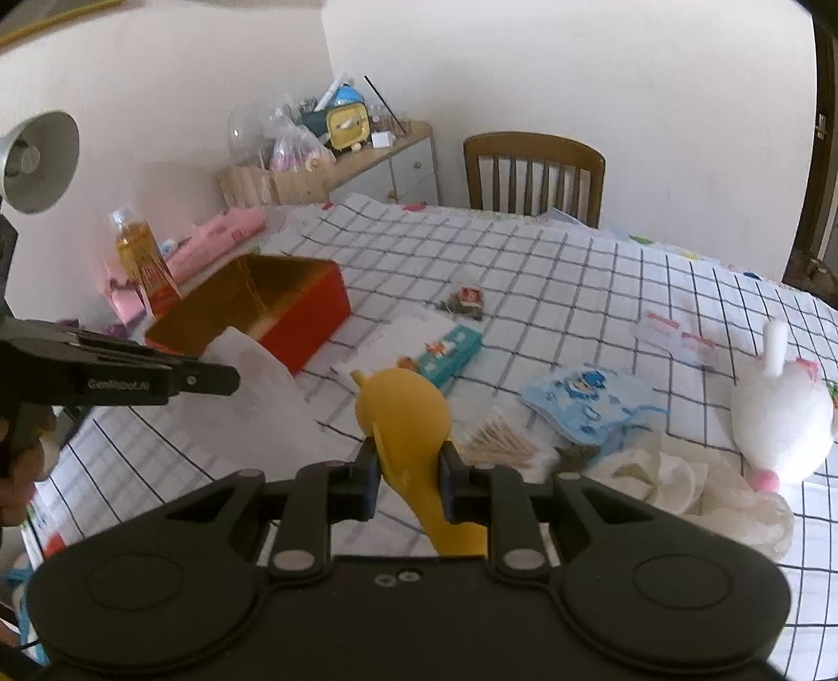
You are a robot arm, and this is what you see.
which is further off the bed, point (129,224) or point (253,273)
point (129,224)
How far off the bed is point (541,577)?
18.7 cm
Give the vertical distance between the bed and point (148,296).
3.6 cm
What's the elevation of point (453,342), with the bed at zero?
2.0 cm
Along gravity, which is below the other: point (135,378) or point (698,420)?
point (698,420)
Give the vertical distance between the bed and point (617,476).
3.4 cm
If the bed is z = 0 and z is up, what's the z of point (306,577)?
19.3 cm
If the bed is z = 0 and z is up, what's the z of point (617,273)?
0.0 cm
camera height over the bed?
25.0 cm
